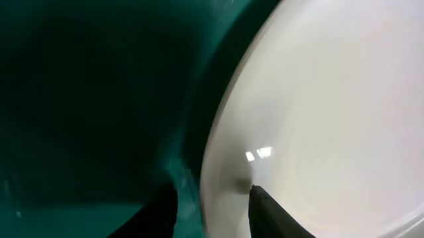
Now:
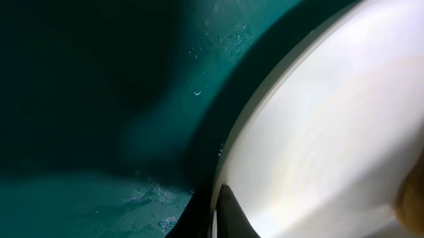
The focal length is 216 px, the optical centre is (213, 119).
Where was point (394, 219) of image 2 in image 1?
out of view
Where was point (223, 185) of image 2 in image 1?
on the gripper
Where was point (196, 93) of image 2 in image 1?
moved
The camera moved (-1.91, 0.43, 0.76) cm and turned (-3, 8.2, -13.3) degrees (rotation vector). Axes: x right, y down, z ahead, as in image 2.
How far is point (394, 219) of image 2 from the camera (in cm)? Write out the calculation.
Same point in image 1: out of view, so can't triangulate
Estimated depth ≈ 14.7 cm
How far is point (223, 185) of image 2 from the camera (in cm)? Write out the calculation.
Same point in image 1: it moves with the camera, so can't triangulate
Estimated depth ≈ 9.0 cm
